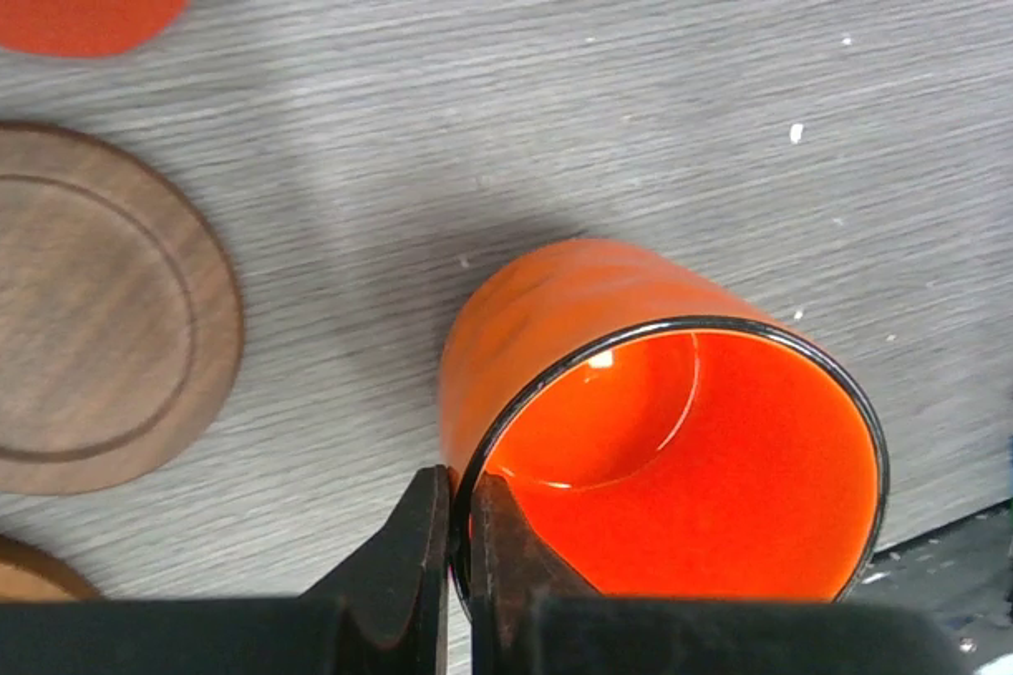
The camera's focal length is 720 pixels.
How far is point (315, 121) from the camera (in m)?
0.17
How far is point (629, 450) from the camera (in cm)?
20.5
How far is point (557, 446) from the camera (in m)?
0.20
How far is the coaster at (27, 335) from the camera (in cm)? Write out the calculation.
Physical span: about 8.7 cm
Edge pixels: (22, 125), (22, 491)
Apparent span = 491 - 125 = 366 px
Depth = focal length * physical span / apparent span = 720 * 8.7 / 366 = 17.1 cm
